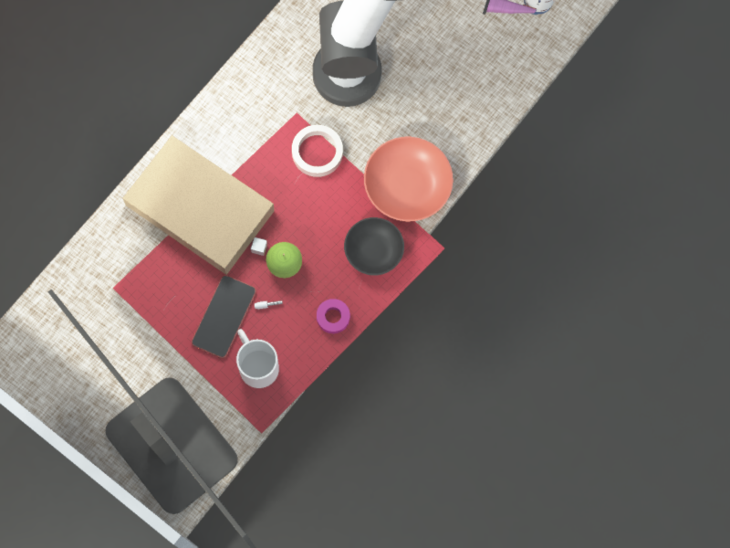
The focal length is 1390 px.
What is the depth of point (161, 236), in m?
2.731
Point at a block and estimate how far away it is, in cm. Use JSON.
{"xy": [259, 247], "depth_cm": 270.5}
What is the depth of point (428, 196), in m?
2.761
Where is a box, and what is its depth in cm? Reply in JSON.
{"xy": [199, 205], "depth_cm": 269.9}
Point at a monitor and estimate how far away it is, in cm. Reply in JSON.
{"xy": [181, 428], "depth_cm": 262.5}
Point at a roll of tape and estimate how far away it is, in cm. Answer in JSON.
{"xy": [333, 306], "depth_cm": 268.4}
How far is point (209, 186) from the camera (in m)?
2.709
